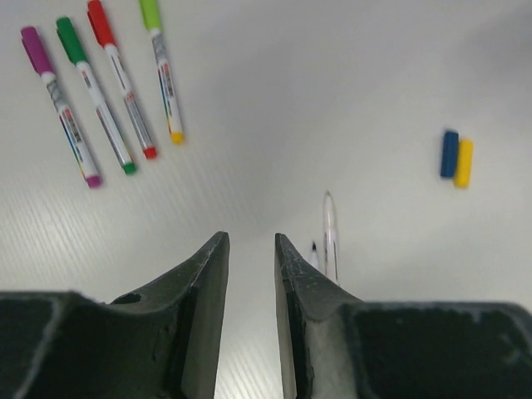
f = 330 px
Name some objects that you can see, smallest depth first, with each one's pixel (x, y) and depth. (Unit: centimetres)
- purple marker: [32, 43]; 25.7 cm
- green marker: [71, 45]; 26.0 cm
- yellow block: [178, 138]; 26.3 cm
- red marker: [104, 36]; 26.5 cm
- lime green marker: [163, 58]; 27.0 cm
- yellow block: [461, 178]; 28.0 cm
- dark blue block: [450, 139]; 28.2 cm

